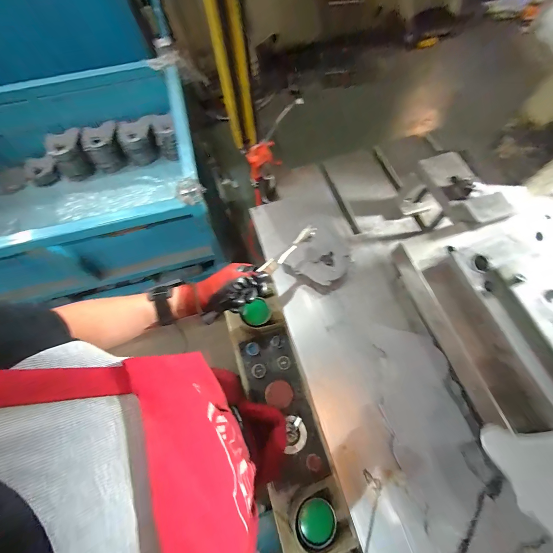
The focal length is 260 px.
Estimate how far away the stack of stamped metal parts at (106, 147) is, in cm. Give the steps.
Opposite edges: (97, 126), (110, 173)
Actual size ≈ 20.4 cm
Size in pixels = √((110 − 97)² + (173 − 126)²) = 49 px
Distance = focal length × actual size / size in pixels = 260 × 20.4 / 49 = 108.2 cm
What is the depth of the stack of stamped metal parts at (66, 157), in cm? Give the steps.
Opposite edges: (59, 132), (77, 181)
Actual size ≈ 20.8 cm
Size in pixels = √((77 − 59)² + (181 − 132)²) = 52 px
Distance = focal length × actual size / size in pixels = 260 × 20.8 / 52 = 104.0 cm
